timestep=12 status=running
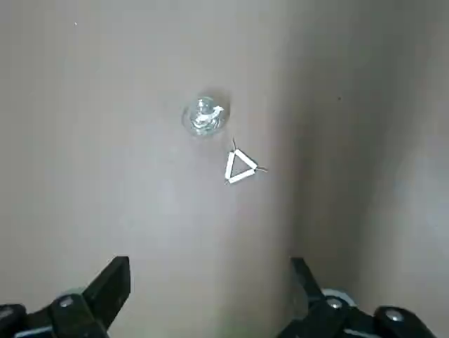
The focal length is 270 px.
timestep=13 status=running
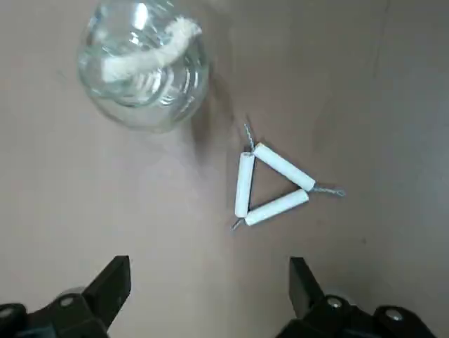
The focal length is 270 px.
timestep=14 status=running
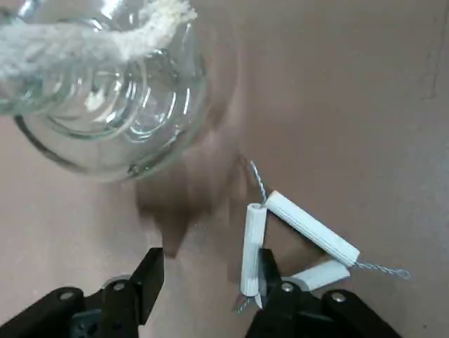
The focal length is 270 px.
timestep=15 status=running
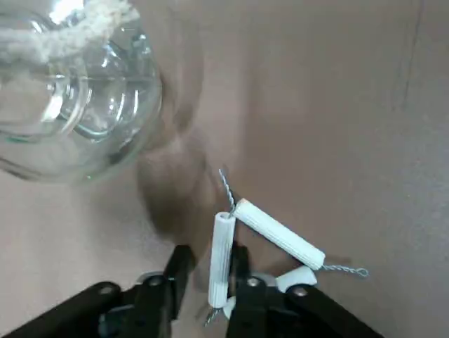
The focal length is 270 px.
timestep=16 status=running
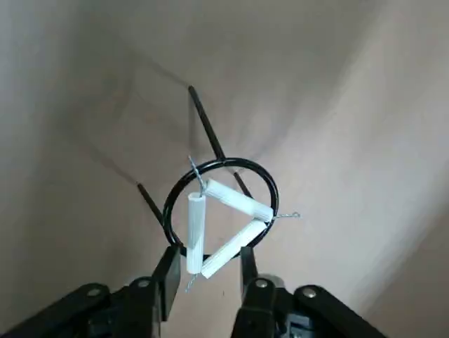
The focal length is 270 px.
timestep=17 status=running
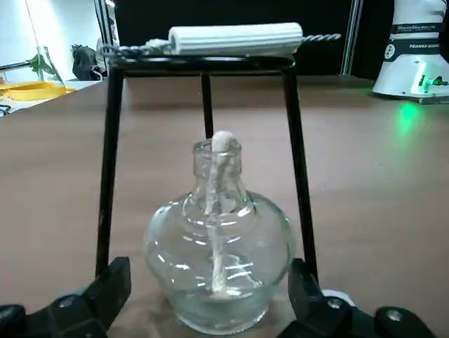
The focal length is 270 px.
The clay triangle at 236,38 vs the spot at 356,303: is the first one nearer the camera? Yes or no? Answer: Yes
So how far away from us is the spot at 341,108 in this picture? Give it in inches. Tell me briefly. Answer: About 25in from the camera.
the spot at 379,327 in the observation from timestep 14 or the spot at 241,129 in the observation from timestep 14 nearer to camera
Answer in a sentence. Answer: The spot at 379,327 in the observation from timestep 14 sits closer.
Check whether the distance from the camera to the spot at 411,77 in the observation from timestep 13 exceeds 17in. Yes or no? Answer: No
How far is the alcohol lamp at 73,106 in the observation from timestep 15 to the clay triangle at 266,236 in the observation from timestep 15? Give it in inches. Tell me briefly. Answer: 4in or so.
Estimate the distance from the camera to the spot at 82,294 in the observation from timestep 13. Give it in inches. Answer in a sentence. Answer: It's roughly 4in from the lens.
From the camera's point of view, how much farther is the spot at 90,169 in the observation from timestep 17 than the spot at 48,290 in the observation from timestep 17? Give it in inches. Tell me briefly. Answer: Close to 6in.
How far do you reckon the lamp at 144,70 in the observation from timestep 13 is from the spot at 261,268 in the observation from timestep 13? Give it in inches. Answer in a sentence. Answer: It comes to 8in.
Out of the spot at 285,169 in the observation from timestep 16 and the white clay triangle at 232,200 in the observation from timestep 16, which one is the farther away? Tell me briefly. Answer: Farther: the spot at 285,169 in the observation from timestep 16
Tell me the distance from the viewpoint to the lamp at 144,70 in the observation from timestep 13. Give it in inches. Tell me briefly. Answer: Roughly 5in from the viewpoint.
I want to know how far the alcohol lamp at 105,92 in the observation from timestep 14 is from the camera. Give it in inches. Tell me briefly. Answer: 3in or so.
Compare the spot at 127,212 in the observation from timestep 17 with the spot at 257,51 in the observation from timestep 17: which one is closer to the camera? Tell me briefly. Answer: The spot at 257,51 in the observation from timestep 17.
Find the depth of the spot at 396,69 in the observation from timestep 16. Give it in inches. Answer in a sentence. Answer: That's 13in.
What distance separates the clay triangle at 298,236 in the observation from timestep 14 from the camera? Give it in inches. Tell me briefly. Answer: Depth: 6in.
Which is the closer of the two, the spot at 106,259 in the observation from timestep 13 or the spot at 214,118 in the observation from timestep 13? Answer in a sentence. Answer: I'd say the spot at 214,118 in the observation from timestep 13.
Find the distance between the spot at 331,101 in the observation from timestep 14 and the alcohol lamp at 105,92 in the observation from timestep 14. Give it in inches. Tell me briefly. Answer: Looks like 4in.
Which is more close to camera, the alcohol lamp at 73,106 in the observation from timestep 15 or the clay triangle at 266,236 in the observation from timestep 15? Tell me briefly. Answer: the alcohol lamp
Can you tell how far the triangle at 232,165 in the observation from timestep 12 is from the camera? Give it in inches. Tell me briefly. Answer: Somewhere near 23in.
